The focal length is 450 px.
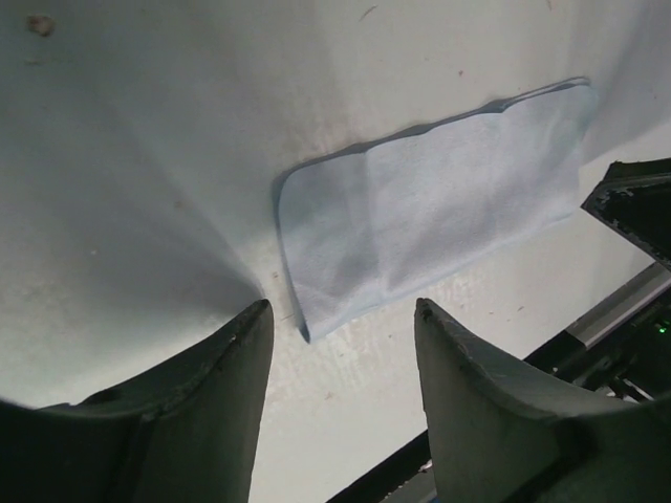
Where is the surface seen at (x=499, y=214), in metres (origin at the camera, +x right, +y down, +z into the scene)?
(0.070, -0.016, 0.191)

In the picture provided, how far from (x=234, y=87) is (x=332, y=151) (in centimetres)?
3.5

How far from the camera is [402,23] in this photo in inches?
4.87

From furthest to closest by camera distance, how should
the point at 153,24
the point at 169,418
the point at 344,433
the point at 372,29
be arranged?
the point at 344,433
the point at 372,29
the point at 153,24
the point at 169,418

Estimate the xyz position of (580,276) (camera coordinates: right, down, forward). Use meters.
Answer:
(0.146, 0.015, 0.264)

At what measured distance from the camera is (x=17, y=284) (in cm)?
10.9

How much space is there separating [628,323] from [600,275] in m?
0.086

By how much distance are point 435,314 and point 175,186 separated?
76mm

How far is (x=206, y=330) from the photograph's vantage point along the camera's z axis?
0.475 ft

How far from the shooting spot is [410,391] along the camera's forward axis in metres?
0.232

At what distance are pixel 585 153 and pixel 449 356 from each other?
15.6cm

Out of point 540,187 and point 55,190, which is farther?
point 540,187

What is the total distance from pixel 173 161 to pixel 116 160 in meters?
0.013

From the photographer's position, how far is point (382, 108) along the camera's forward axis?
135mm

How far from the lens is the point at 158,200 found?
0.379ft

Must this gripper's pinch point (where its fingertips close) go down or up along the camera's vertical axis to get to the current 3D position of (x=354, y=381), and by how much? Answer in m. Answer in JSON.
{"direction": "down", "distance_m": 0.040}

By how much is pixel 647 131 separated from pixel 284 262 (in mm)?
196

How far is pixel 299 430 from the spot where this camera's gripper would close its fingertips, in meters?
0.081

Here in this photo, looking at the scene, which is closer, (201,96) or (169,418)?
(169,418)

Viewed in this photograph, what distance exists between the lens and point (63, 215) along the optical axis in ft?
0.348

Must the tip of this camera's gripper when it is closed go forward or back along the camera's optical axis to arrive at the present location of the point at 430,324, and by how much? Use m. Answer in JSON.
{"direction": "back", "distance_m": 0.034}

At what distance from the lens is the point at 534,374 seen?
0.272ft

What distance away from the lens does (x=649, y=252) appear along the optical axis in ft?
0.536

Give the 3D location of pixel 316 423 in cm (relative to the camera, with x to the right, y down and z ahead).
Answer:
(-0.9, 7.8, 20.4)

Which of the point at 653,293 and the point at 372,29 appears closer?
the point at 372,29

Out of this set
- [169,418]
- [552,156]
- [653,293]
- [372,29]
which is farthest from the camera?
[653,293]

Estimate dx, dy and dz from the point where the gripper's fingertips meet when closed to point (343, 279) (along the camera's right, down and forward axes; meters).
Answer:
(0.001, -0.008, 0.014)
